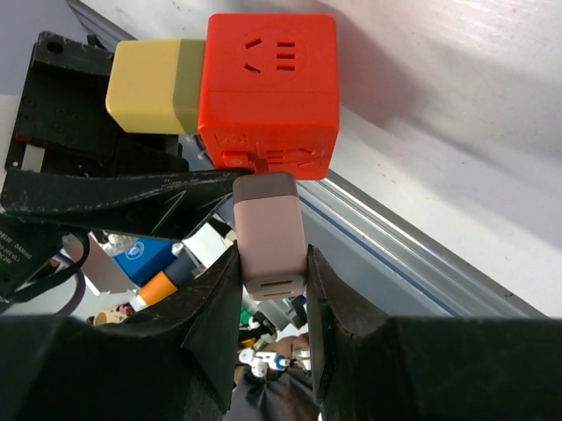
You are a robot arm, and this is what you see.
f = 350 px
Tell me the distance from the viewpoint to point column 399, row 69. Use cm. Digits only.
15.4
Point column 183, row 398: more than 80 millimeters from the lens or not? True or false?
False.
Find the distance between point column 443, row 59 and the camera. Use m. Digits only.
0.134
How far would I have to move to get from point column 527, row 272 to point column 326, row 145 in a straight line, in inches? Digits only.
5.1
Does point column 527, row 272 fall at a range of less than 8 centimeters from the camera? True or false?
False.
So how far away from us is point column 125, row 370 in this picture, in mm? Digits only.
43
